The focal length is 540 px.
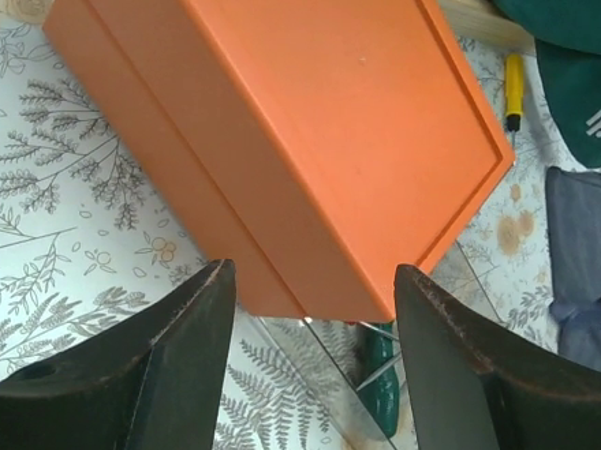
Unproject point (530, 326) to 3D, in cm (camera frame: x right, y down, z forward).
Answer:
(26.0, 11.5, 59.7)

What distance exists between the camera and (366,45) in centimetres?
28.8

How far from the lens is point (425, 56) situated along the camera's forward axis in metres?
0.316

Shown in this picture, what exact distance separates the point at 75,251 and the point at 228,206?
0.334 feet

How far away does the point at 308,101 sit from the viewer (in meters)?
0.259

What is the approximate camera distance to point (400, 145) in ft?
0.965

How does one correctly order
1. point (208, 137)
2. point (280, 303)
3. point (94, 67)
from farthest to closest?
point (280, 303) > point (94, 67) > point (208, 137)

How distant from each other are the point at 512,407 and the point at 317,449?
15.12 inches

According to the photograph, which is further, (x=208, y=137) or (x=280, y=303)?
(x=280, y=303)

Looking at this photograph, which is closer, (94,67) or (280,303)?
(94,67)

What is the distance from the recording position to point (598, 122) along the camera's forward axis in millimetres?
579

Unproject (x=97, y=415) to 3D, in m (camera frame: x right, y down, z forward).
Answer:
(-0.022, 0.021, 0.060)

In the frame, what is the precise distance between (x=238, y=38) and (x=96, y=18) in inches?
3.45

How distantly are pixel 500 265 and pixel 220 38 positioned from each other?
0.446m

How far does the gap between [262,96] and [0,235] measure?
178 millimetres

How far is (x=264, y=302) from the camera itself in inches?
13.92

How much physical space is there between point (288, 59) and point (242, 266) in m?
0.140

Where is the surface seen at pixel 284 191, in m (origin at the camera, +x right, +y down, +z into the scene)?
(-0.007, -0.016, 0.260)

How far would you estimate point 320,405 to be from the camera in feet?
1.380

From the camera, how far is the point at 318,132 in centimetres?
26.1

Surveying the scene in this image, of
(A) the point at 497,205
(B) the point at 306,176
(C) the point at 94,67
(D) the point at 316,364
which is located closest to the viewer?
(B) the point at 306,176

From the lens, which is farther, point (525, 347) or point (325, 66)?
point (325, 66)

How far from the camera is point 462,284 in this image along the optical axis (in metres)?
0.510
